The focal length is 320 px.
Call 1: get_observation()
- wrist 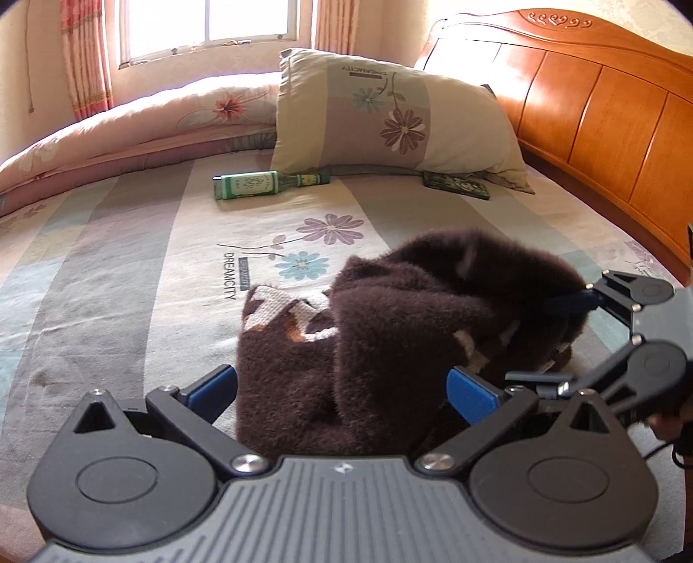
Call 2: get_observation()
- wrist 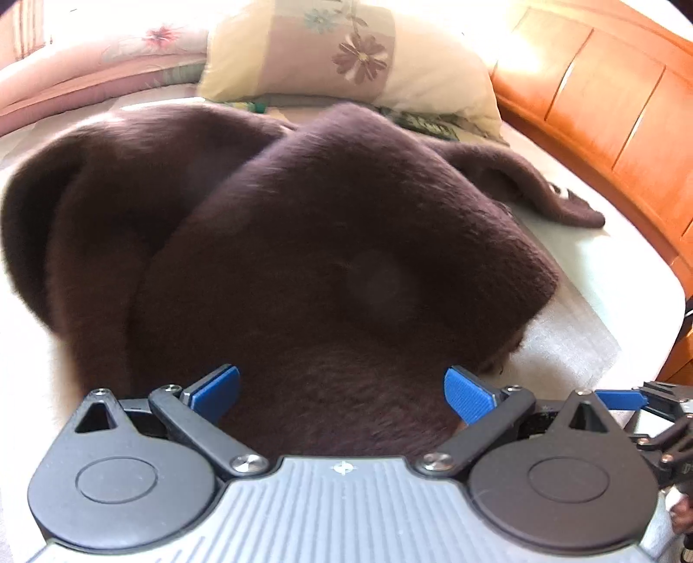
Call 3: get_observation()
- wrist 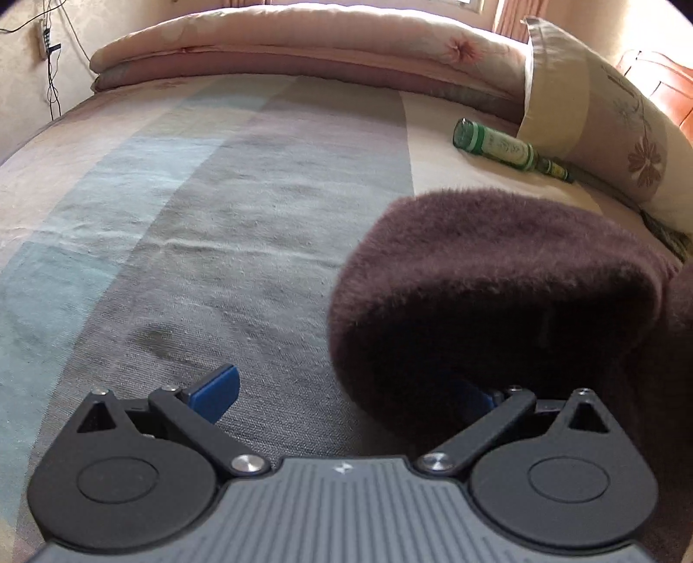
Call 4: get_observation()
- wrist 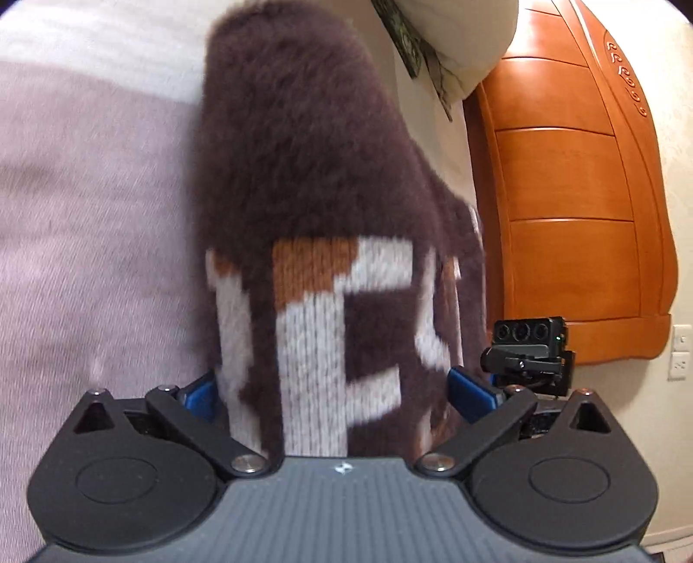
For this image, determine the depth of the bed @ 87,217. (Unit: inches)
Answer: 3.1 inches
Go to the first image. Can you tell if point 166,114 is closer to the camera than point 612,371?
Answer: No
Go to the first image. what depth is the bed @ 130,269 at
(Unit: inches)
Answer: 18.0 inches
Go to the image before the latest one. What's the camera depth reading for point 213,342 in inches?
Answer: 8.1 inches
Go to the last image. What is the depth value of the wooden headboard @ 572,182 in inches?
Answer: 26.5 inches
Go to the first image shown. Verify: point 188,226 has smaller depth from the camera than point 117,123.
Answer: Yes
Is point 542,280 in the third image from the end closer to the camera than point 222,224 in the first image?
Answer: Yes
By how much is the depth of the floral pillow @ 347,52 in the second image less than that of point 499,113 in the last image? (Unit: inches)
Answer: 8.6 inches
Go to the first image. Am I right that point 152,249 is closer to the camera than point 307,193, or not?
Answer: Yes
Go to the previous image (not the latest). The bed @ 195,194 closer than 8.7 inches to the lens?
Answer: No
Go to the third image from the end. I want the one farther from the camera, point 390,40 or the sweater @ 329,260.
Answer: Point 390,40
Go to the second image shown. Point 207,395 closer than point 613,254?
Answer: Yes
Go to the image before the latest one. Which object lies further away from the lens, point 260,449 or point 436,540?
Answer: Point 260,449
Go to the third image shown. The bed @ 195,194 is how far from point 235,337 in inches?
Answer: 7.6 inches
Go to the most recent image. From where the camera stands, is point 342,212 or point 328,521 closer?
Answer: Point 328,521
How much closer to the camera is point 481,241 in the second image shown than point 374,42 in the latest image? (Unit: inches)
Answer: 3.4 inches
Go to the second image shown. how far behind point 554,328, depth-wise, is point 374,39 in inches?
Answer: 8.1 inches
